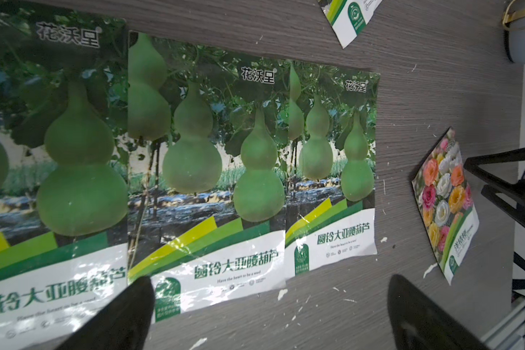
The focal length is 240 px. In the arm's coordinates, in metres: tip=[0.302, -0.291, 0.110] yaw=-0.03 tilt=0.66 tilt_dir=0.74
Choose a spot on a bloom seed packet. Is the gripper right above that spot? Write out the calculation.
Bloom seed packet: pixel (440, 183)
Spot straight below the gripper: (205, 227)
Offset right in the picture ≈ 0.309 m
Offset up in the picture ≈ 0.006 m
Picture right, in the arm's axes = (cos(yaw), sin(yaw)) = (cos(-0.03), sin(-0.03)) = (1.000, -0.030)
Picture up, in the arm's axes = (-sin(yaw), cos(yaw)) = (0.030, 1.000)
Move = offset right × picture right + offset up × picture up = 0.309 × (1.000, -0.030) + 0.006 × (0.030, 1.000) = (0.309, -0.003) m
Goal = tip + move = (0.302, -0.291) + (0.309, -0.003) = (0.611, -0.294) m
Length of the move = √(0.309² + (-0.003)²) = 0.309 m
Lined up (within 0.02 m)? 0.309 ≥ 0.02, so no
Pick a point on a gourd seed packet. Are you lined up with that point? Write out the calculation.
Gourd seed packet: pixel (332, 109)
Spot straight below the gripper: (205, 227)
Offset right in the picture ≈ 0.118 m
Offset up in the picture ≈ 0.086 m
Picture right, in the arm's axes = (cos(yaw), sin(yaw)) = (cos(-0.03), sin(-0.03)) = (1.000, -0.030)
Picture up, in the arm's axes = (-sin(yaw), cos(yaw)) = (0.030, 1.000)
Move = offset right × picture right + offset up × picture up = 0.118 × (1.000, -0.030) + 0.086 × (0.030, 1.000) = (0.121, 0.082) m
Goal = tip + move = (0.302, -0.291) + (0.121, 0.082) = (0.423, -0.209) m
Length of the move = √(0.121² + 0.082²) = 0.146 m
Lined up (within 0.02 m)? 0.146 ≥ 0.02, so no
